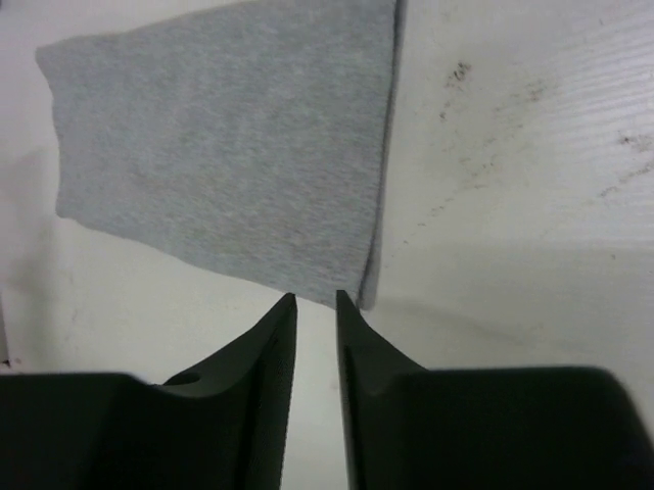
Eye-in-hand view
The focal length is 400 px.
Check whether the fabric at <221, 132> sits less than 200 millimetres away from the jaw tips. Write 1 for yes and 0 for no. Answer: 1
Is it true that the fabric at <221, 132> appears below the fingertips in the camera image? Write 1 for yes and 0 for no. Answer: 0
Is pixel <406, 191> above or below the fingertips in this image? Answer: above
